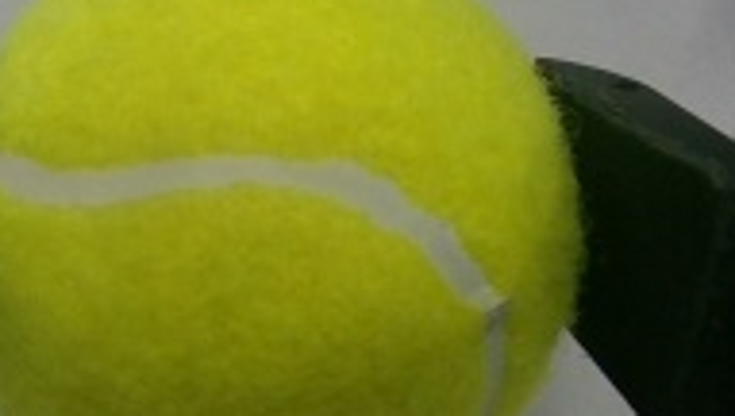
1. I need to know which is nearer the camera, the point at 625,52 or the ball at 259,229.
ball at 259,229
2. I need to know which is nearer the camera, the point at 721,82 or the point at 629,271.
point at 629,271
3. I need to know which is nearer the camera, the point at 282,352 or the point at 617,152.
point at 282,352
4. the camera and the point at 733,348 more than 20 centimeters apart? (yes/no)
no
